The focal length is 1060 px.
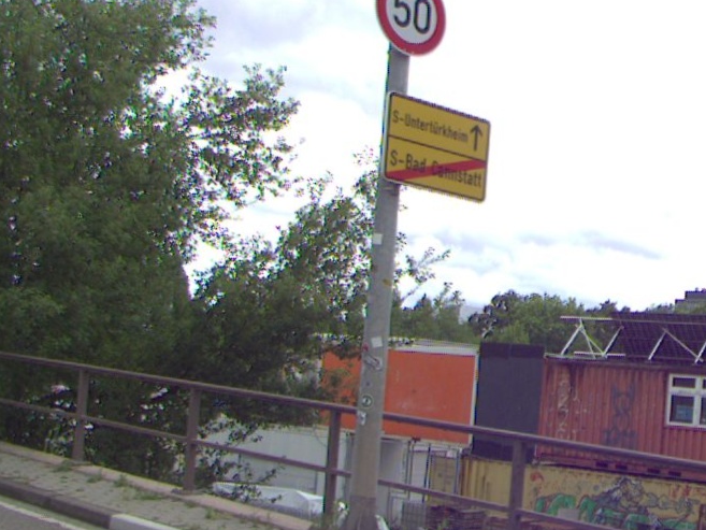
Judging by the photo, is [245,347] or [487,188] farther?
[245,347]

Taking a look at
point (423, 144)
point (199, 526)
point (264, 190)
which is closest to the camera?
point (423, 144)

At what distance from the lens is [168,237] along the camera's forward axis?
16.2 meters

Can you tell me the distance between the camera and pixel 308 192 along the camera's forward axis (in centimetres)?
1653

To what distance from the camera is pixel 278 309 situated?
15.8 metres

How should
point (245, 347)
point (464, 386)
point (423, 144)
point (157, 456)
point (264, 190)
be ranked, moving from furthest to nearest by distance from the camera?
point (464, 386)
point (264, 190)
point (157, 456)
point (245, 347)
point (423, 144)

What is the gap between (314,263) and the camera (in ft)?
51.4

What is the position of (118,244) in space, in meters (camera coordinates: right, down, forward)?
(-2.66, -0.19, 13.67)

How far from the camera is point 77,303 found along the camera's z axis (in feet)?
45.0

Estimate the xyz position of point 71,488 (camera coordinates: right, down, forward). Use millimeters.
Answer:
(-2543, 2027, 10561)

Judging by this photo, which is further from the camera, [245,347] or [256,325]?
[256,325]

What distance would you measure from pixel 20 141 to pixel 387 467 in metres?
20.1

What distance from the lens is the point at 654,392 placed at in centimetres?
2479

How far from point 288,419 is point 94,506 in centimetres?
713

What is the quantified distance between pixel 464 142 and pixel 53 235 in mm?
6748

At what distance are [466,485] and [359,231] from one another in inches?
564

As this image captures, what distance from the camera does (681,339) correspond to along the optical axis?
2607 centimetres

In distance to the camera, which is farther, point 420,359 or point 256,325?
point 420,359

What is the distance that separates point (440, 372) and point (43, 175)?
1528 centimetres

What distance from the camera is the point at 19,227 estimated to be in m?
13.7

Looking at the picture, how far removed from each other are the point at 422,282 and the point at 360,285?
1423 mm

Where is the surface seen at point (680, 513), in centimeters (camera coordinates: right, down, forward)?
(764, 558, 2387)

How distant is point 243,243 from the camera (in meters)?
17.2
